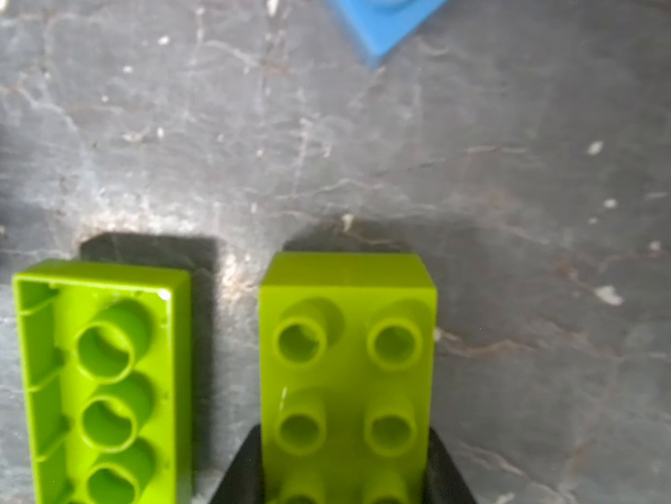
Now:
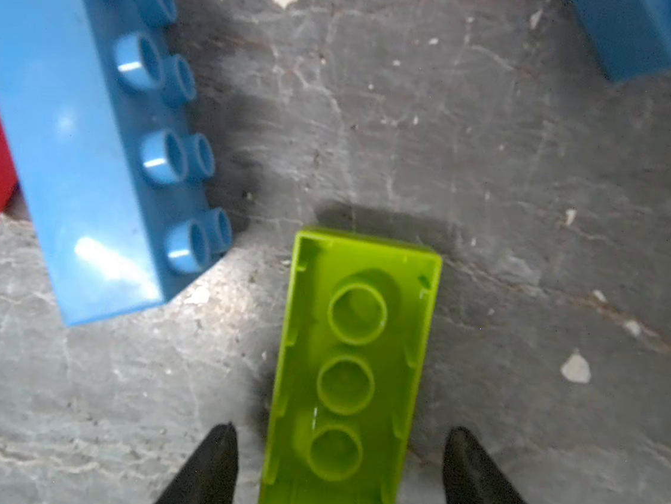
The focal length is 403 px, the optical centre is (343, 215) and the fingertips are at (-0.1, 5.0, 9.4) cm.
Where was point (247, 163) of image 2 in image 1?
out of view
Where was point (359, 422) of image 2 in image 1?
[127, 459]
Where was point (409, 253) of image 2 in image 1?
[138, 288]
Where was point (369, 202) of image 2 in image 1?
[128, 226]
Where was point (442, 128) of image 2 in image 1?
[191, 138]
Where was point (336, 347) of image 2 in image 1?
[89, 387]
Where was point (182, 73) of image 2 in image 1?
out of view
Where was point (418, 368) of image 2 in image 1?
[172, 404]
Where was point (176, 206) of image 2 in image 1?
out of view
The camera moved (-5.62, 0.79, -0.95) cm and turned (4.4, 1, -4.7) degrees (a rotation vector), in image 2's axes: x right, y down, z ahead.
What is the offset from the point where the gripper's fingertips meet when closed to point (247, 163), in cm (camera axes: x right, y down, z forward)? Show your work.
Match in image 1: out of view, so can't triangulate
Depth by eye: about 9.8 cm
Right of the camera = (x - centre x) * depth / focal length = (247 - 343) * 9.8 / 403 = -2.3 cm
Down from the camera = (y - centre y) * depth / focal length = (163 - 215) * 9.8 / 403 = -1.3 cm
From the fingertips = (right, down, depth) - fingertips = (-2.3, -1.3, 9.8) - (-0.1, 5.0, 9.4) = (-2.2, -6.3, 0.4) cm
Between the fingers? no
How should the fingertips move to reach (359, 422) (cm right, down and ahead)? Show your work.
Match in image 1: (127, 459)
Lens distortion: small
Without the rotation = (127, 459) rotated by (-4.4, -1, 4.7) degrees = (85, 486)
Parallax in x = 85 - 359 = -274 px
Pixels from centre = 85 - 343 = -258 px
Depth = (focal length * move right - pixels from centre * move ahead) / parallax = (403 * (-5.62) - (-258) * (-0.95)) / (-274) = (-2264.86 - 245.1) / (-274) = -2509.96 / (-274) = 9.2 cm
Right of the camera: about 0.4 cm
Down from the camera: about 4.4 cm
From the fingertips = (right, down, depth) - fingertips = (0.4, 4.4, 9.2) - (-0.1, 5.0, 9.4) = (0.5, -0.6, -0.2) cm
Between the fingers? yes
